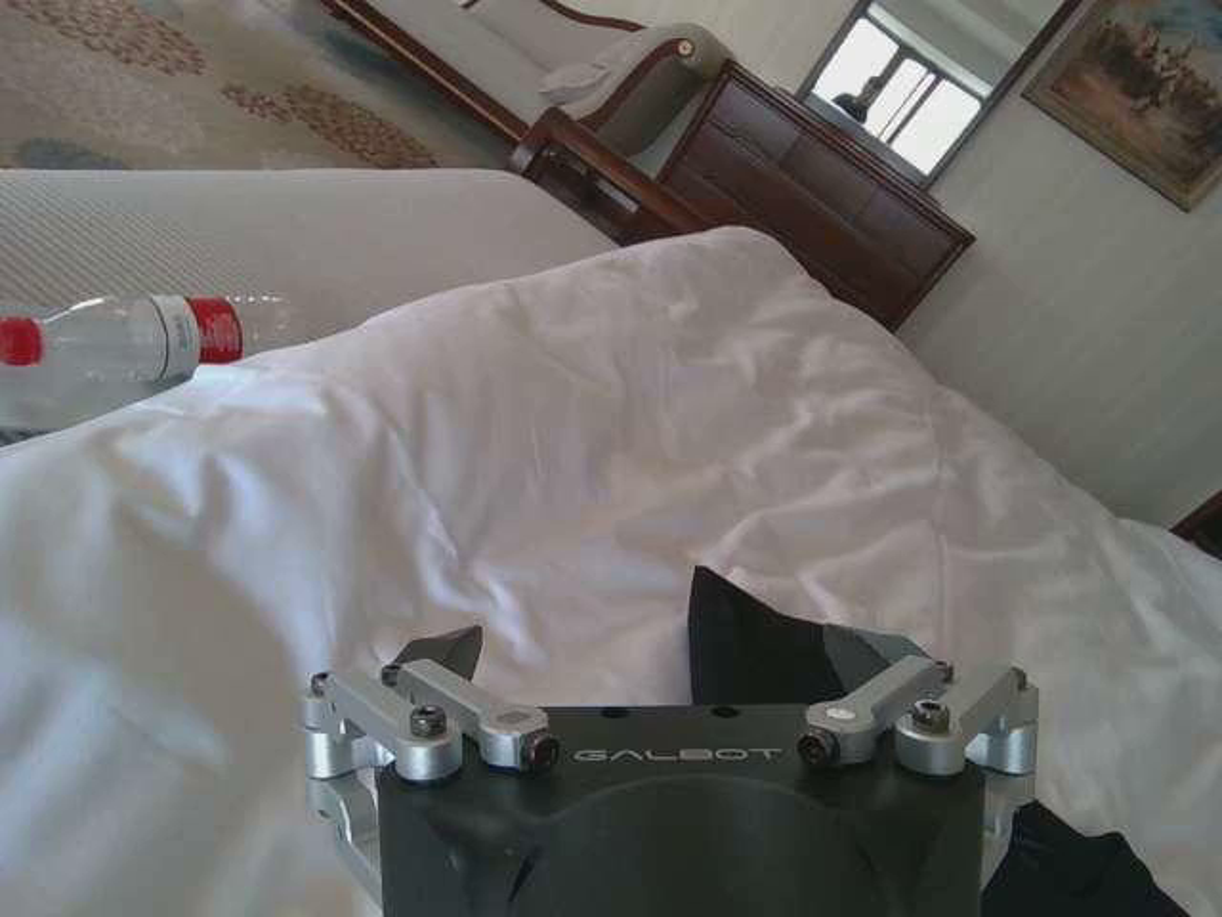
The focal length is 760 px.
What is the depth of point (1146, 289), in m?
3.055
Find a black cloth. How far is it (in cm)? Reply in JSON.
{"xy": [757, 654], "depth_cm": 43.6}
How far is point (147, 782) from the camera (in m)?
0.219
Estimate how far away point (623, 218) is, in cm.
329.3
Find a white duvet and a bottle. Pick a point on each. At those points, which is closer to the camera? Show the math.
White duvet: at (520, 457), depth ≈ 43.6 cm
Bottle: at (111, 339), depth ≈ 53.0 cm
Comparison: 43.6 < 53.0
Closer to the camera: white duvet
